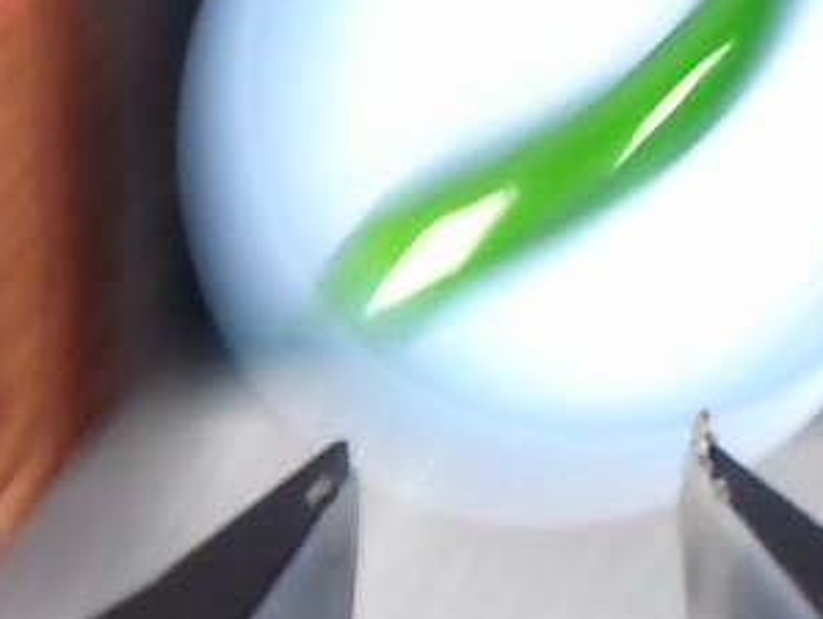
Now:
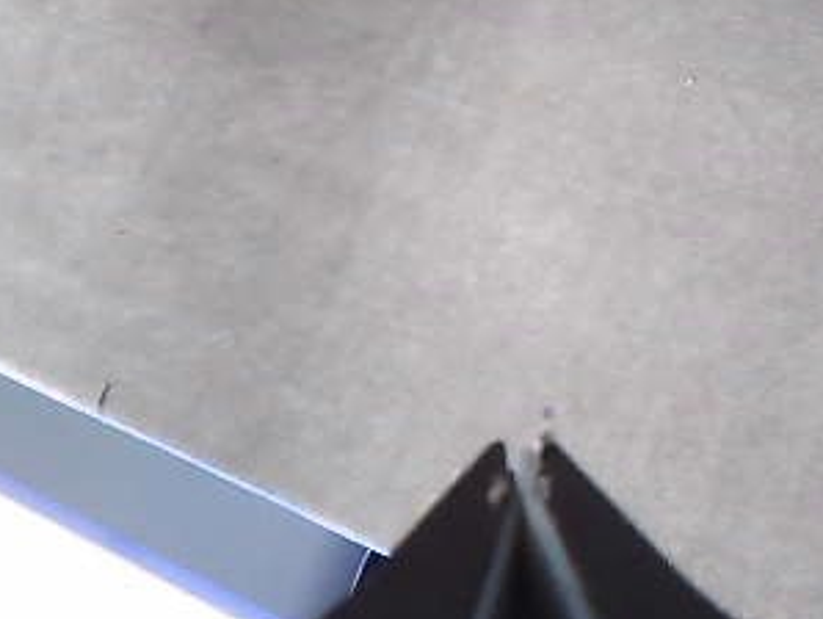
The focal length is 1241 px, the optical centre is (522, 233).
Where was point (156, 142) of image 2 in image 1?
out of view
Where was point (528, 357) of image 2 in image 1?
out of view
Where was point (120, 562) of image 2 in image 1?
out of view
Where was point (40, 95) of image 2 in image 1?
out of view
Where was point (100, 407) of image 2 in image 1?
out of view
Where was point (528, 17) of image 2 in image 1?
out of view
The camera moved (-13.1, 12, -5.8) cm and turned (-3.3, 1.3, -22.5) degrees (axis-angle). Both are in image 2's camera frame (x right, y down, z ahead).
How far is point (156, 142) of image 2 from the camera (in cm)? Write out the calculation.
In image 1: out of view, so can't triangulate
Depth by eye ≈ 46.4 cm
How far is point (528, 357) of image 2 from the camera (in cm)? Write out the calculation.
In image 1: out of view, so can't triangulate
Depth by eye ≈ 39.2 cm
